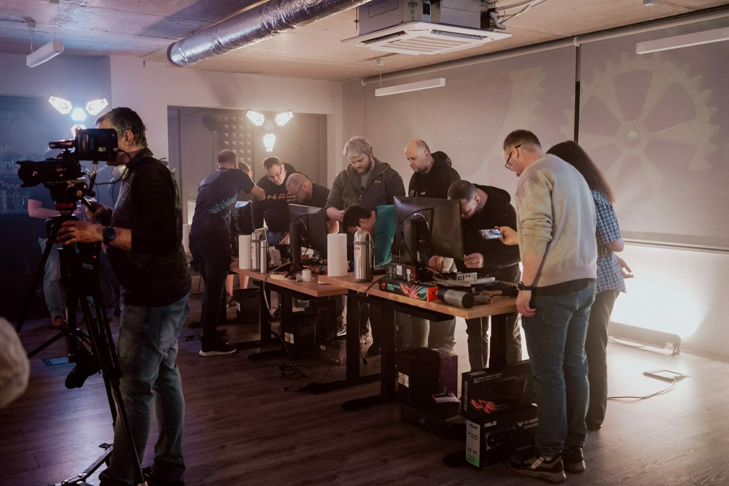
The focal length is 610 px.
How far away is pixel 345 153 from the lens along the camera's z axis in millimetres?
4707

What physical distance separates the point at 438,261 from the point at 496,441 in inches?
41.8

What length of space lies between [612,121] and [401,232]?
2992 millimetres

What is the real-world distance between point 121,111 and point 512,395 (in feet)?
7.28

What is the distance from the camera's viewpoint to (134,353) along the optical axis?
241 centimetres

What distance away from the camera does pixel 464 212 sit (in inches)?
138

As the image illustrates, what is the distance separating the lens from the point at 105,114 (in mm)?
2377

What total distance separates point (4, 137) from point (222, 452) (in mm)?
4911

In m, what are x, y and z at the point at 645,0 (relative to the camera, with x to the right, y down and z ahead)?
(1.94, -1.67, 4.24)

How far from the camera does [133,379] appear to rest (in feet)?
7.93

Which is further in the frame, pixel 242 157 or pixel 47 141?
pixel 242 157

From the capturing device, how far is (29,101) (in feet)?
21.3

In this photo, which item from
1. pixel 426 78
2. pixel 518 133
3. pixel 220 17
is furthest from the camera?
pixel 426 78

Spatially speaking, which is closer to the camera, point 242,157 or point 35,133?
point 35,133

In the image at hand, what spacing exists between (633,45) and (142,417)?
4.88 meters

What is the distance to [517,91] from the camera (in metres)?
6.38

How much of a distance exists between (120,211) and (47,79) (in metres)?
5.16

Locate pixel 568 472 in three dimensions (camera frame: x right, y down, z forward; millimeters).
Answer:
(957, 1074, 2883)

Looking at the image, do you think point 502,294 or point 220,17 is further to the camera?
point 220,17

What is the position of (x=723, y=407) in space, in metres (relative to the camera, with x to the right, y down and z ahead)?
(2.21, 1.01, 3.78)

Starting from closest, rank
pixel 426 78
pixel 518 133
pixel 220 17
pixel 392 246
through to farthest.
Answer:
1. pixel 518 133
2. pixel 392 246
3. pixel 220 17
4. pixel 426 78

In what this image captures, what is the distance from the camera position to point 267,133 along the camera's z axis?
8312 millimetres

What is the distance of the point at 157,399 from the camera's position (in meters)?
2.63
